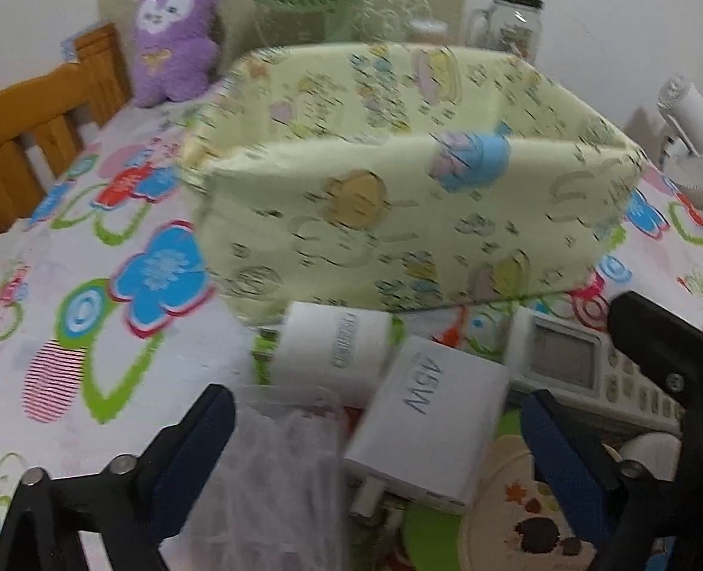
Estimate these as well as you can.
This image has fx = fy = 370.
1. Depth to the pale yellow cartoon-print fabric box at (413, 203), please. Answer in mm. Reply in plain English.
128 mm.
2. farther from camera: the smaller white charger at (333, 352) than pixel (421, 12)? Reply YES or NO.
NO.
3. What's the range from the camera to pixel (161, 89) (mm)? Reply in plain English.
It's about 408 mm away.
4. Measured from the camera, is the white remote at (570, 370) farther than pixel (581, 549)? Reply YES or NO.
YES.
5. Depth of the round cartoon tin at (527, 525) from the viewer (mm)? Reply in plain English.
About 101 mm.
6. Need depth of pixel (301, 20) from the camera. Answer in mm. Reply in plain English.
Pixel (301, 20) sits about 449 mm away.
7. Tell me the distance from the camera to pixel (259, 536). Answer in mm. Reply in plain English.
Estimated at 106 mm.
8. Please determine how far apart the smaller white charger at (333, 352) and the white remote at (570, 370) are. Answer in mm. Reply in plain English.
106 mm
